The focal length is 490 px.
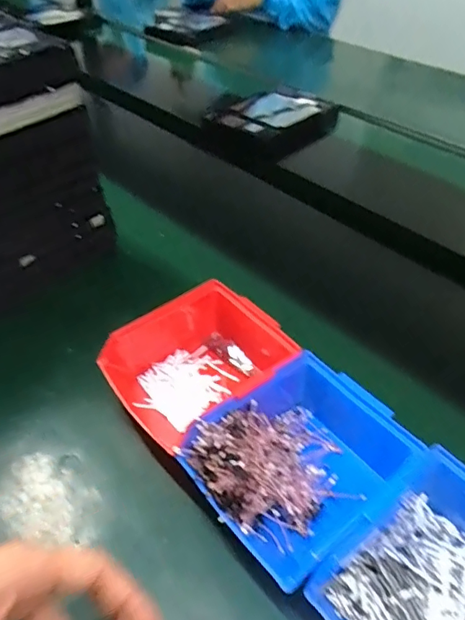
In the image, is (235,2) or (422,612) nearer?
(422,612)

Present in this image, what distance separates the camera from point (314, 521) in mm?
363

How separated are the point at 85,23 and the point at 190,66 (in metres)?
0.286

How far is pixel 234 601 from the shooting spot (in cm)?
35.3

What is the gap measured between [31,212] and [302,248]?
413mm

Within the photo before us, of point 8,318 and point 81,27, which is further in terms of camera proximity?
point 81,27

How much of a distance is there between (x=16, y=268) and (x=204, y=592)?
35.4cm

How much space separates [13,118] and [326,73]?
120.5cm

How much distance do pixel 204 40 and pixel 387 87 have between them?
58.3cm

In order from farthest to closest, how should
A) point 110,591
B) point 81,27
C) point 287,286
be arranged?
1. point 81,27
2. point 287,286
3. point 110,591

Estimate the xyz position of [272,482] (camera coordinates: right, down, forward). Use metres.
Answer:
(0.029, 0.125, 0.360)

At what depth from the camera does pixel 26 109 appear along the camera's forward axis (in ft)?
1.424

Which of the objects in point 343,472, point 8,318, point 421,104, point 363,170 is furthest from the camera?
point 421,104

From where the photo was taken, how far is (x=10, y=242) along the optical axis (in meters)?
0.493

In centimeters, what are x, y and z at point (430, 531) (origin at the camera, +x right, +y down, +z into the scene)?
(14.2, 15.8, 35.4)

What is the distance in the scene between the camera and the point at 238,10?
1279 millimetres

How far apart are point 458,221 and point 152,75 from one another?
37.05 inches

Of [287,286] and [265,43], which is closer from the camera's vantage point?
[287,286]

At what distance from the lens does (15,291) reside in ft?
1.700

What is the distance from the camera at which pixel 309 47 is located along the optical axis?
133.5cm

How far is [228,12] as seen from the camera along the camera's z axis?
126.8 cm

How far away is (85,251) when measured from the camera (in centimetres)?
55.5

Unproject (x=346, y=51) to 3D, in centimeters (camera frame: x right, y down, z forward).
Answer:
(31.8, -72.2, 138.1)
